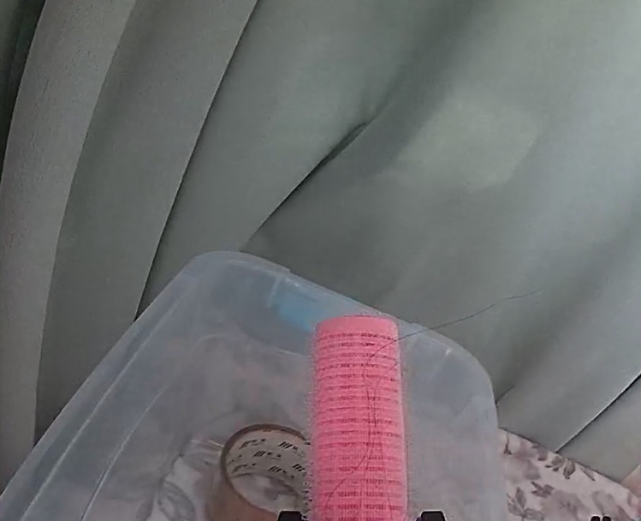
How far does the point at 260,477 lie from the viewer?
1.227 ft

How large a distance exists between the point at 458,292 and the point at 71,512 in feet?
1.185

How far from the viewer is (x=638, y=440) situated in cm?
51.0

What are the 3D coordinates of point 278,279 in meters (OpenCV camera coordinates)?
(-0.028, 0.013, 0.352)

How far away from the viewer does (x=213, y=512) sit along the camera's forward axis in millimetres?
334

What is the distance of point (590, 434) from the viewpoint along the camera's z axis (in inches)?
20.19

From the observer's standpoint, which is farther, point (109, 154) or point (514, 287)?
point (514, 287)

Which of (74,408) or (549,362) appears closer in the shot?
(74,408)

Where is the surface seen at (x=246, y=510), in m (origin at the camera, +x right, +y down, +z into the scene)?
(-0.050, 0.158, 0.308)

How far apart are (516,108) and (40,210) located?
1.031ft

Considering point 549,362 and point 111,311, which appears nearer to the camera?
point 111,311

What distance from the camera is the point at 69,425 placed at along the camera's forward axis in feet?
0.623

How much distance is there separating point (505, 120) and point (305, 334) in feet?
0.699

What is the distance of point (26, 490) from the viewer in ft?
0.513

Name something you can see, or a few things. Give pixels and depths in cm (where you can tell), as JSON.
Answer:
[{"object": "pink hair roller clip", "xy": [360, 489], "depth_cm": 10.1}, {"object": "clear plastic bin", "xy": [221, 489]}]

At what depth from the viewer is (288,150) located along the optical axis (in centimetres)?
40.4

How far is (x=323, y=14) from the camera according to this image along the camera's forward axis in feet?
1.131
